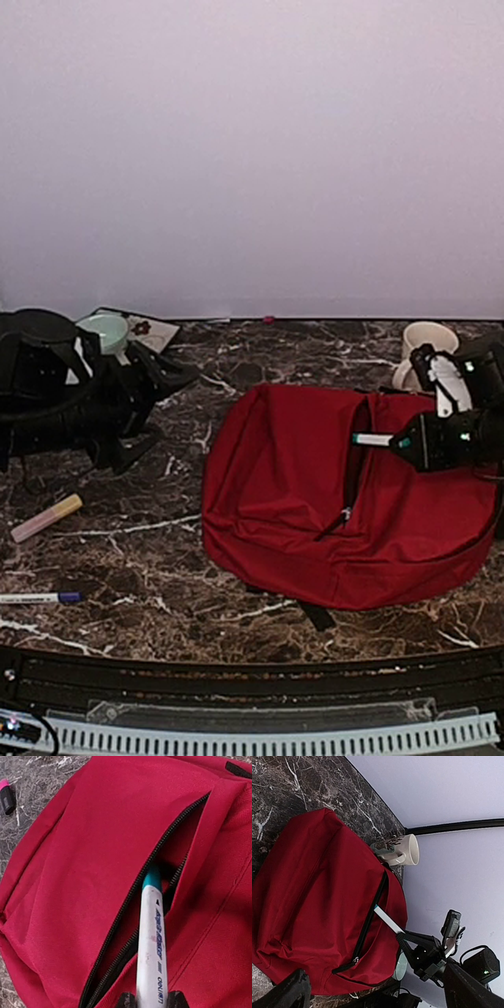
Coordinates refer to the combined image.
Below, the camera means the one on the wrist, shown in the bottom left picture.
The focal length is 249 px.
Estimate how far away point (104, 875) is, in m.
0.192
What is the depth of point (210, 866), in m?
0.161
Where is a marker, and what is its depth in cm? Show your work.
Position in the image: (152, 948)
Edge pixels: (137, 957), (165, 958)
Size in the image = √((165 - 137)² + (958 - 957)²) = 28 px
Real size ≈ 1.2 cm
Distance = focal length × real size / size in the image = 249 × 1.2 / 28 = 10.7 cm
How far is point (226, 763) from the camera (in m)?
0.193
